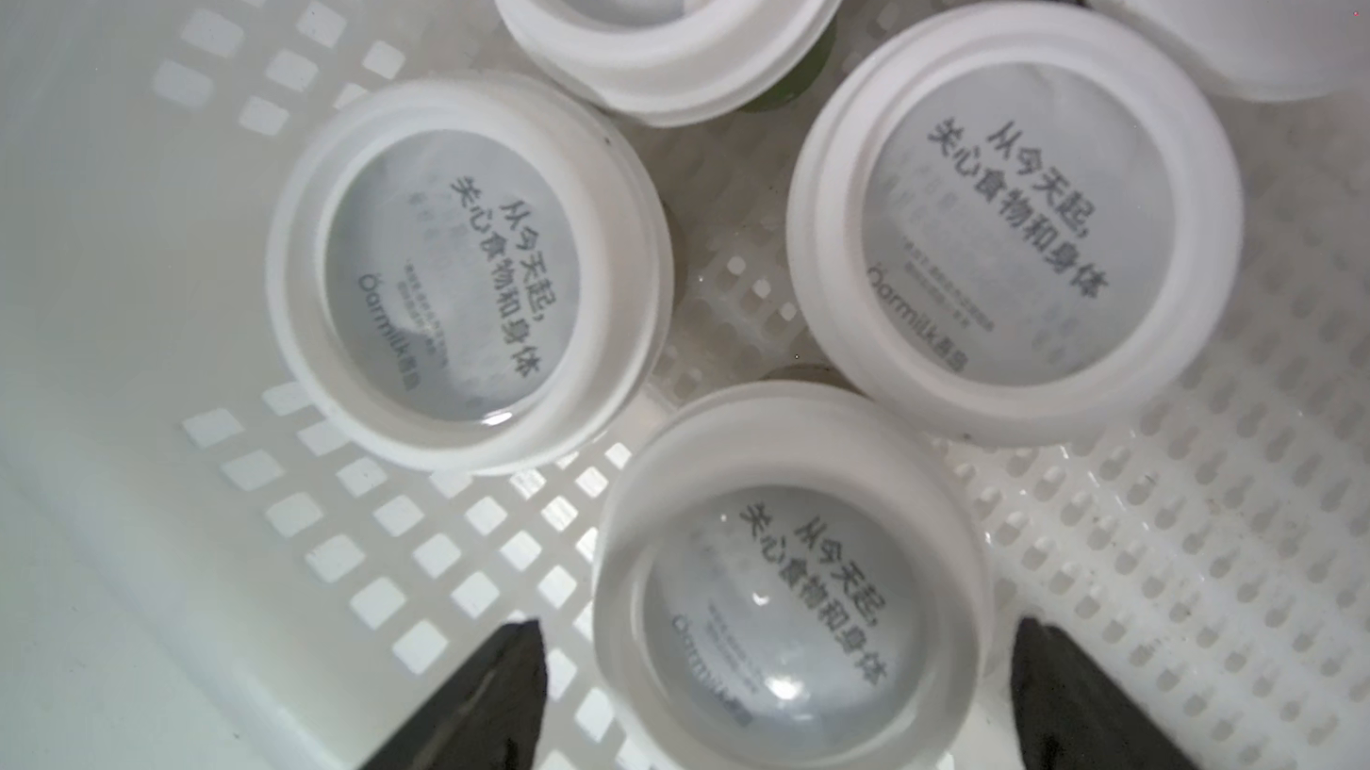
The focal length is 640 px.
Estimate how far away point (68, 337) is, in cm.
10.2
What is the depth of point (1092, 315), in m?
0.105
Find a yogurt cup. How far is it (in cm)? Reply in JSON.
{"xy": [468, 261], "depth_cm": 11.9}
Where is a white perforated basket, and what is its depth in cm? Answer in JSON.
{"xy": [1347, 555], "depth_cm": 17.2}
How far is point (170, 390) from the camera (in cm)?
10.7
